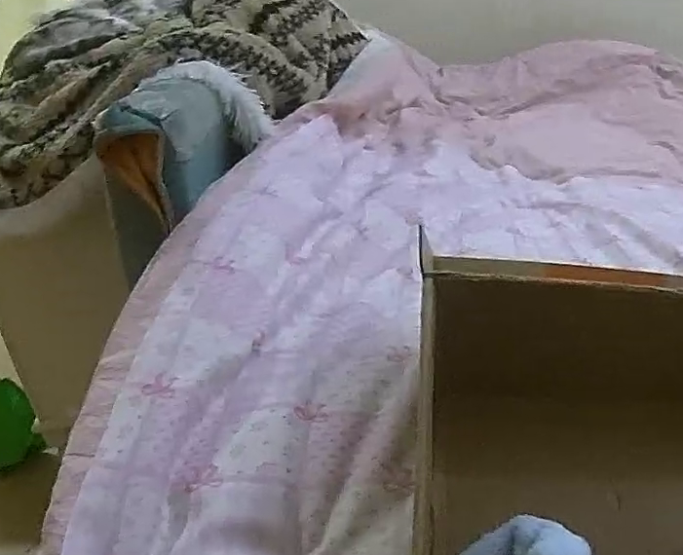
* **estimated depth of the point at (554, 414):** 0.336 m
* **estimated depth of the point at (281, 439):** 0.380 m
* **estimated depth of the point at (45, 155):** 0.703 m
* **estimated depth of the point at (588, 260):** 0.628 m
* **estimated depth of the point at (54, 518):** 0.327 m
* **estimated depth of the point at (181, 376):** 0.401 m
